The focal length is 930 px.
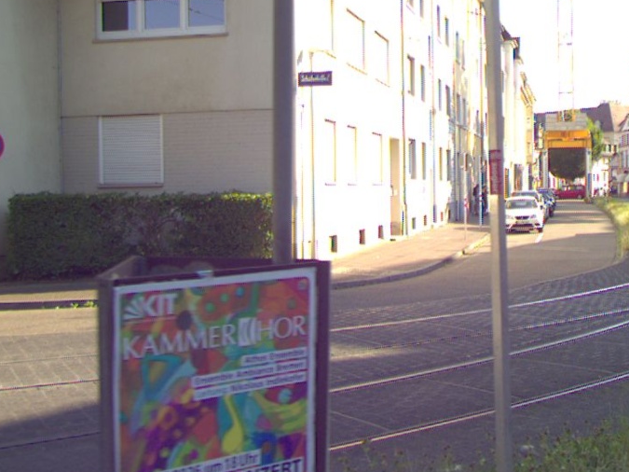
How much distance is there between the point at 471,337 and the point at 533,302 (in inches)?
127

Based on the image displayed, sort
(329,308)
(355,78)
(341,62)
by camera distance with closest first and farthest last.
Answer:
(329,308)
(341,62)
(355,78)

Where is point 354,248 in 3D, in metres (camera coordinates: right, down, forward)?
(1.07, 0.30, 24.25)

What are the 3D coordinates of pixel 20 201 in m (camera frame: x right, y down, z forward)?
(-5.45, -0.64, 17.59)

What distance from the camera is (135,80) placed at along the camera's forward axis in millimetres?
19662

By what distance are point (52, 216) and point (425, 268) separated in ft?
26.8

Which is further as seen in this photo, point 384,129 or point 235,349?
point 384,129

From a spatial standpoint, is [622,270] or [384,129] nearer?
[622,270]

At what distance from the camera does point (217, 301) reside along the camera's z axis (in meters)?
15.3

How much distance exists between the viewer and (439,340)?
413 inches

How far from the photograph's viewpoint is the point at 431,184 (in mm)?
38753

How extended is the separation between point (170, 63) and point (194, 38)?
2.39ft

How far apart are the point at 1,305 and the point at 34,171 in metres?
4.35

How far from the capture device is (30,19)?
752 inches

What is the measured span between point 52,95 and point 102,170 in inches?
73.0

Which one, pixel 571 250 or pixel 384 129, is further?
pixel 384 129

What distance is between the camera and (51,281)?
17.7 metres

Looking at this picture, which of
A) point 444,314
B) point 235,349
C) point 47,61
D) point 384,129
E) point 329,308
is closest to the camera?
point 235,349

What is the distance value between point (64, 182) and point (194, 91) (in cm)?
350

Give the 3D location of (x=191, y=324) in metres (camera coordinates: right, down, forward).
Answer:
(-1.58, 1.09, 12.24)

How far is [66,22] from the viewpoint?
65.8 feet

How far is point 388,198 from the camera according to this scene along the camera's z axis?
2864 cm

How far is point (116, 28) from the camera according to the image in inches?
783
